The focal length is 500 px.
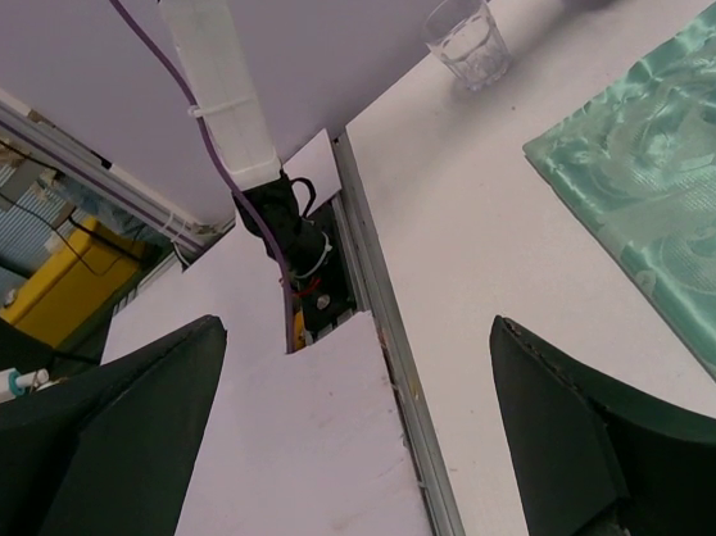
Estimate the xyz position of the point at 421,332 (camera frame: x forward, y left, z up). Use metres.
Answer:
(0.474, -0.060, -0.061)

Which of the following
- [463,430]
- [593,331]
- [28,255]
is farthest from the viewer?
[28,255]

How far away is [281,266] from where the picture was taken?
0.586 m

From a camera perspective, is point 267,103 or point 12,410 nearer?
point 12,410

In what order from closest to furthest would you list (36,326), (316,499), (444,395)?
(444,395)
(316,499)
(36,326)

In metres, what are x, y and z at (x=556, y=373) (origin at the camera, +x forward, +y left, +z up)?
(0.097, -0.039, -0.021)

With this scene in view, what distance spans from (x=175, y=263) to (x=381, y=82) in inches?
20.57

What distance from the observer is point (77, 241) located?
318.0cm

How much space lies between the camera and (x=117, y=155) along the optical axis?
32.19 inches

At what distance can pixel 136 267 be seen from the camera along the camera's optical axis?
321.6 cm

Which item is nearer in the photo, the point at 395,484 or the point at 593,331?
the point at 593,331

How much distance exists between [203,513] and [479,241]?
1.362ft

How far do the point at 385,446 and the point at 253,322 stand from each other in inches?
12.42

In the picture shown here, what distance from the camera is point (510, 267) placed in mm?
441

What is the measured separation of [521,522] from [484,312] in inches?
6.70

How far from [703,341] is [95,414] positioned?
0.341 m

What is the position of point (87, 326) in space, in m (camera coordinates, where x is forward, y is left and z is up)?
(3.249, 1.717, -0.372)

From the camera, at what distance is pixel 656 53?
45.0cm

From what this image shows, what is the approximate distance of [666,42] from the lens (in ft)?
1.468

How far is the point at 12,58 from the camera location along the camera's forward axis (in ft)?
2.305

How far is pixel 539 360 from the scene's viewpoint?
0.105 m

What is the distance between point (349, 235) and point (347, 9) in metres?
0.359
